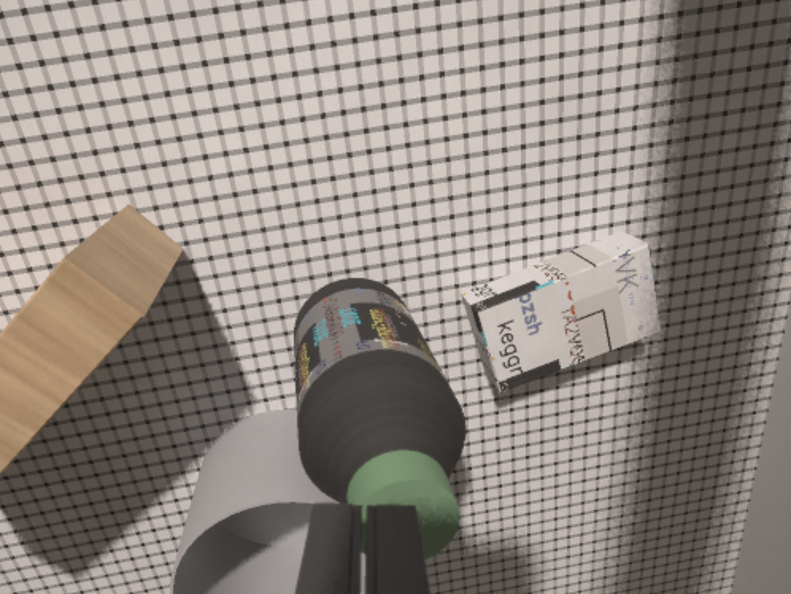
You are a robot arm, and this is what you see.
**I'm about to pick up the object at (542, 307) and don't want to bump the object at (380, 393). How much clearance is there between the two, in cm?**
2.6

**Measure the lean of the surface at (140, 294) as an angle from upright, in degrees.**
0

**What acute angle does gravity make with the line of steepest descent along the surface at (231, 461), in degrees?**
2

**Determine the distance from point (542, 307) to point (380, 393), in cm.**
11.0

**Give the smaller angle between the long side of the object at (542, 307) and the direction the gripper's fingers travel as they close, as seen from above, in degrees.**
21

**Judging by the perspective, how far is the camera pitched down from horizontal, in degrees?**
67

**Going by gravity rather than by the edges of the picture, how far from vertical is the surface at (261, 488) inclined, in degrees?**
2

